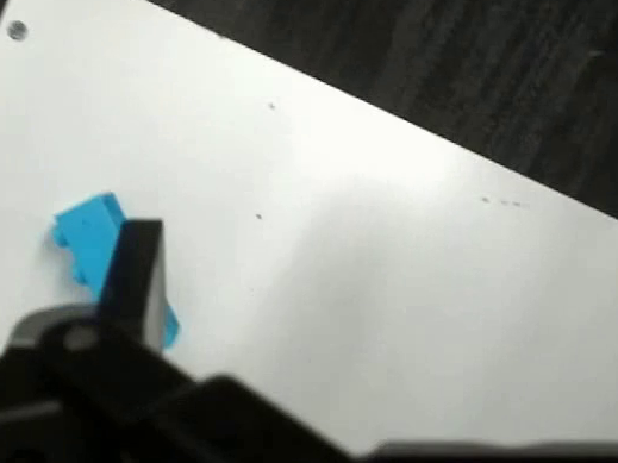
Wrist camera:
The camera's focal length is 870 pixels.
1. Compare the point at (585, 131) with the point at (214, 167): which one is closer to the camera?
point at (214, 167)
2. I want to know how far the blue brick at pixel (91, 237) is from the camera. [cm] Number only.
32.5
3. From this vantage point, how far off is the point at (423, 67) (cm)? Number only.
117.0
4. Tell me how far into the scene the point at (31, 144) sits, measured from the camera. [cm] Number only.
35.3
5. Tell me the distance from the viewpoint to the point at (400, 291). [cm] Number only.
36.6
